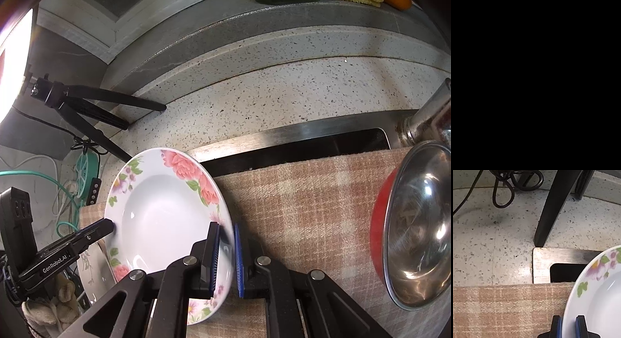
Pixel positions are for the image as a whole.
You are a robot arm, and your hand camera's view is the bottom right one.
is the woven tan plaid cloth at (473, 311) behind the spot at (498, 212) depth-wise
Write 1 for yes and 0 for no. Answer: 0
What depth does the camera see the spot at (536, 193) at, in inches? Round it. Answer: 9 inches
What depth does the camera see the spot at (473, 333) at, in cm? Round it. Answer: 13 centimetres
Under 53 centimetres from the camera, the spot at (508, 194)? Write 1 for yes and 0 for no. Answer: 1
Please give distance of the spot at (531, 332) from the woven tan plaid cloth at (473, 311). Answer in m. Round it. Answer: 0.06 metres
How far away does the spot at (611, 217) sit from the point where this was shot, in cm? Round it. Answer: 24 centimetres
